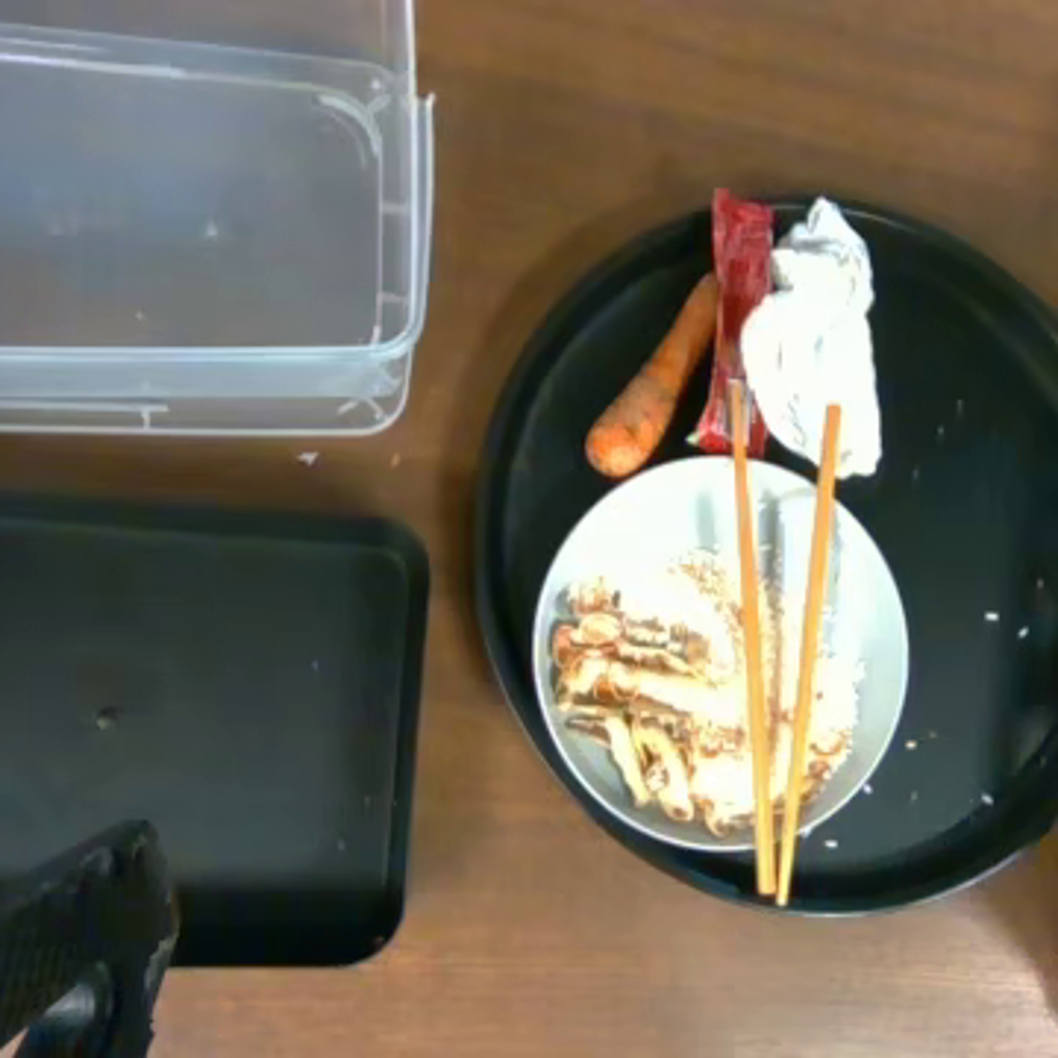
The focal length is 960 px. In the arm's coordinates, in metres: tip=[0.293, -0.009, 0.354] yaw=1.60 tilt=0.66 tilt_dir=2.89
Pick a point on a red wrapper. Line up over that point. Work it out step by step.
Red wrapper: pixel (733, 295)
Where the gripper would land: (474, 734)
Offset right in the picture: about 0.117 m
Offset up in the picture: about 0.216 m
Picture right, in the arm's axes = (cos(yaw), sin(yaw)) = (cos(1.60), sin(1.60)) = (-0.029, 1.000)
Picture up, in the arm's axes = (-sin(yaw), cos(yaw)) = (-1.000, -0.029)
Move = offset right * picture right + offset up * picture up = 0.117 * (-0.029, 1.000) + 0.216 * (-1.000, -0.029) = (-0.219, 0.111) m
Target = tip + move = (0.293, -0.009) + (-0.219, 0.111) = (0.074, 0.102) m
Distance to move = sqrt((-0.219)^2 + 0.111^2) = 0.246 m
Lined up already (within 0.02 m)? 0.246 >= 0.02, so no
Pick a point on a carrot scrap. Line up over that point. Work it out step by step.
Carrot scrap: pixel (656, 383)
Where the gripper would land: (474, 734)
Offset right in the picture: about 0.080 m
Offset up in the picture: about 0.169 m
Picture right, in the arm's axes = (cos(yaw), sin(yaw)) = (cos(1.60), sin(1.60)) = (-0.029, 1.000)
Picture up, in the arm's axes = (-sin(yaw), cos(yaw)) = (-1.000, -0.029)
Move = offset right * picture right + offset up * picture up = 0.080 * (-0.029, 1.000) + 0.169 * (-1.000, -0.029) = (-0.171, 0.075) m
Target = tip + move = (0.293, -0.009) + (-0.171, 0.075) = (0.122, 0.066) m
Distance to move = sqrt((-0.171)^2 + 0.075^2) = 0.187 m
Lined up already (within 0.02 m)? 0.187 >= 0.02, so no
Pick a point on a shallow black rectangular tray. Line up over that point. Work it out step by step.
Shallow black rectangular tray: pixel (54, 706)
Where the gripper would land: (474, 734)
Offset right in the picture: about -0.182 m
Offset up in the picture: about 0.011 m
Picture right, in the arm's axes = (cos(yaw), sin(yaw)) = (cos(1.60), sin(1.60)) = (-0.029, 1.000)
Picture up, in the arm's axes = (-sin(yaw), cos(yaw)) = (-1.000, -0.029)
Move = offset right * picture right + offset up * picture up = -0.182 * (-0.029, 1.000) + 0.011 * (-1.000, -0.029) = (-0.006, -0.182) m
Target = tip + move = (0.293, -0.009) + (-0.006, -0.182) = (0.287, -0.191) m
Distance to move = sqrt((-0.006)^2 + (-0.182)^2) = 0.182 m
Lined up already (within 0.02 m)? 0.182 >= 0.02, so no
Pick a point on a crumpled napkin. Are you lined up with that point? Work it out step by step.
Crumpled napkin: pixel (812, 339)
Where the gripper would land: (474, 734)
Offset right in the picture: about 0.161 m
Offset up in the picture: about 0.198 m
Picture right, in the arm's axes = (cos(yaw), sin(yaw)) = (cos(1.60), sin(1.60)) = (-0.029, 1.000)
Picture up, in the arm's axes = (-sin(yaw), cos(yaw)) = (-1.000, -0.029)
Move = offset right * picture right + offset up * picture up = 0.161 * (-0.029, 1.000) + 0.198 * (-1.000, -0.029) = (-0.203, 0.155) m
Target = tip + move = (0.293, -0.009) + (-0.203, 0.155) = (0.090, 0.146) m
Distance to move = sqrt((-0.203)^2 + 0.155^2) = 0.255 m
Lined up (within 0.02 m)? 0.255 >= 0.02, so no
